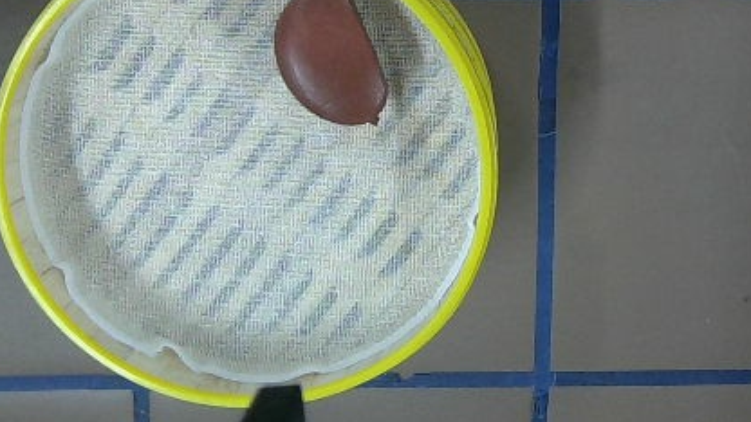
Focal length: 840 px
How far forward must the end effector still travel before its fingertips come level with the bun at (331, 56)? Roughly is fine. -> Close to 8 in.
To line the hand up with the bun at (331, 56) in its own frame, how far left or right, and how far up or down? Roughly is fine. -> You'd move 3 in to the left and 2 in up.
